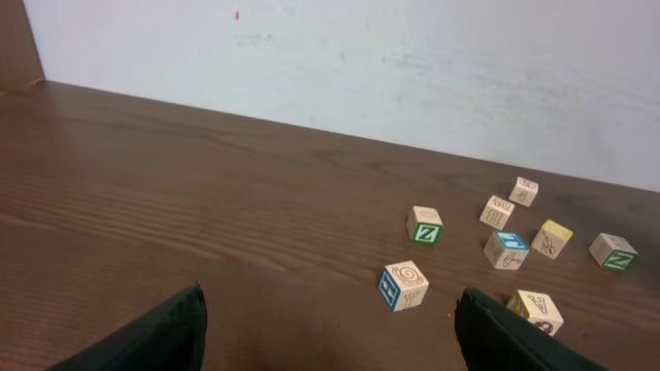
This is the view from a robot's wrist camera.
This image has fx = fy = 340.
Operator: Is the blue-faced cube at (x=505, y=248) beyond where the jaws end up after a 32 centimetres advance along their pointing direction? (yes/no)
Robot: no
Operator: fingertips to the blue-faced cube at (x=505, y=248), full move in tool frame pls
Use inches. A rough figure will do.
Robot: right 7 inches, down 6 inches, forward 8 inches
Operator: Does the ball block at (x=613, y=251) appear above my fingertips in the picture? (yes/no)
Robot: yes
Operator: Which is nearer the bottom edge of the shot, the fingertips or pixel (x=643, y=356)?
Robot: pixel (x=643, y=356)
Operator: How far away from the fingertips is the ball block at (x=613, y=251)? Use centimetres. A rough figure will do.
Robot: 44 centimetres
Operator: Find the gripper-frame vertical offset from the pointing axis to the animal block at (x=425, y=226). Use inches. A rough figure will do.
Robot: down 5 inches
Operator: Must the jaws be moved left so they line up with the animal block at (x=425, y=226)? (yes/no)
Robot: no
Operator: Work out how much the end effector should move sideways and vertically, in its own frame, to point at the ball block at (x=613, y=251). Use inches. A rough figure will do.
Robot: right 13 inches, down 7 inches
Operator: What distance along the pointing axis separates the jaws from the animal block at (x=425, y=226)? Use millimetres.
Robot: 242 millimetres
